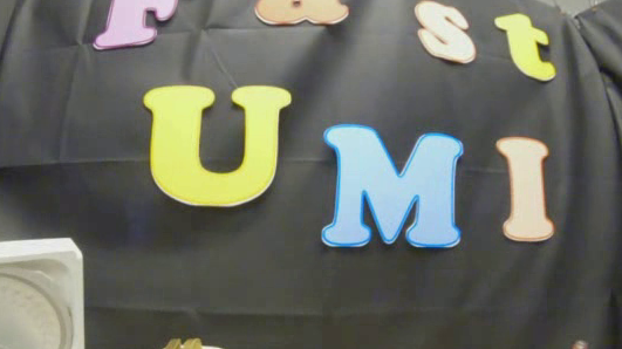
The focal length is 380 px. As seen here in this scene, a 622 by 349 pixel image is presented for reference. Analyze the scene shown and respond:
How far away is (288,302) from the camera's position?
84.4 cm

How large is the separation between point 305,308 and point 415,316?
0.29 metres

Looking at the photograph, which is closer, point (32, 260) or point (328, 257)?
point (32, 260)

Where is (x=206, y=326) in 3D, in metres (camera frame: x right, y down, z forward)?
(-0.248, 0.419, 0.815)

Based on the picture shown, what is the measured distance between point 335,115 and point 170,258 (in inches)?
22.12

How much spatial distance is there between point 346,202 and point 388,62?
0.43m

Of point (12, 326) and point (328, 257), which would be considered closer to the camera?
point (12, 326)

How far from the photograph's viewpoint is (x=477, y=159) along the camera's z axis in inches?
36.44

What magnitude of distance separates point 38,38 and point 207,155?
2.317 feet

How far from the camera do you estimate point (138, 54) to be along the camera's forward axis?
88.1cm

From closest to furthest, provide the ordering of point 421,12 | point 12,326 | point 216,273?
point 12,326, point 216,273, point 421,12

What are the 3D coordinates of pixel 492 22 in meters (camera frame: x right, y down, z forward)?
(0.579, -0.556, 0.975)

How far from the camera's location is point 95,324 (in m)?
0.76

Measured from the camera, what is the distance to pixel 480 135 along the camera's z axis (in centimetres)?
93.6

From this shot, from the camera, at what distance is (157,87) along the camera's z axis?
0.87 metres

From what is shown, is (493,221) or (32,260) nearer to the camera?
(32,260)

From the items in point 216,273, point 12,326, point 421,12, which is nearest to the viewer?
point 12,326

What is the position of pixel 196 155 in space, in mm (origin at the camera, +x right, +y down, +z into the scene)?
(-268, -57, 858)

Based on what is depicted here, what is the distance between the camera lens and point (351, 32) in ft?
3.07

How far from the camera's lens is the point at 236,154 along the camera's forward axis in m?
0.89

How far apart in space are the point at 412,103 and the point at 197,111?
0.54 meters

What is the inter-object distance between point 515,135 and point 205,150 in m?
0.84

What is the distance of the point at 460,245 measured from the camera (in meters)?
0.90
